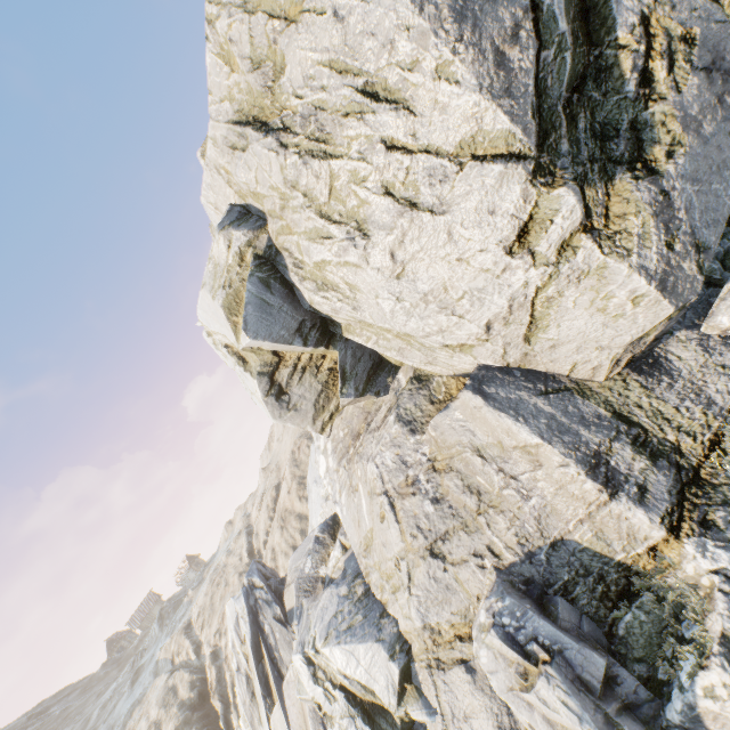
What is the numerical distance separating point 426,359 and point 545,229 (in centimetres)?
535

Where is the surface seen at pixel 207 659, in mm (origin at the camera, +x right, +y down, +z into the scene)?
(-12558, 23439, 29016)

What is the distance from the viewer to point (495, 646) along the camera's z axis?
8.02 metres

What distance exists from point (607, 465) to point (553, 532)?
2112 millimetres

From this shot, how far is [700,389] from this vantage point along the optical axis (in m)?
7.86

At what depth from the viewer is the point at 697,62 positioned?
6836mm

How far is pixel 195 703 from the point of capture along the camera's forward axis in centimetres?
2770

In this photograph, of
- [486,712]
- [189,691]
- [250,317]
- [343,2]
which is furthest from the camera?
[189,691]

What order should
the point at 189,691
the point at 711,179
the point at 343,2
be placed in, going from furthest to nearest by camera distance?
the point at 189,691 → the point at 343,2 → the point at 711,179

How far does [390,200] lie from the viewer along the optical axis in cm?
874

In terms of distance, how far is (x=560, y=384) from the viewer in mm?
9383

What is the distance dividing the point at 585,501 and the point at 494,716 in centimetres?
587

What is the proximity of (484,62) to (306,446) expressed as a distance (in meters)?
34.0

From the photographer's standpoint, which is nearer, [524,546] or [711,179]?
[711,179]

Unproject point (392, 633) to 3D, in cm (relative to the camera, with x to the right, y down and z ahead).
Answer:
(87, 833, 1131)

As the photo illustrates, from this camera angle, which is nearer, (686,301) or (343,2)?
(686,301)

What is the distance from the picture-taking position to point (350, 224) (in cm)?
973

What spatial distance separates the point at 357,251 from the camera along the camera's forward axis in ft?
32.4

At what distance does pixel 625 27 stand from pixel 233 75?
9.74 metres

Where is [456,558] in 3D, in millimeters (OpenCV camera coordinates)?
(2598, 5471, 10328)

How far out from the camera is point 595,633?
7.95 m

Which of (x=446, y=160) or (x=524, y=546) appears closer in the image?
(x=446, y=160)

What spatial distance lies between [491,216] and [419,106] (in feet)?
8.84
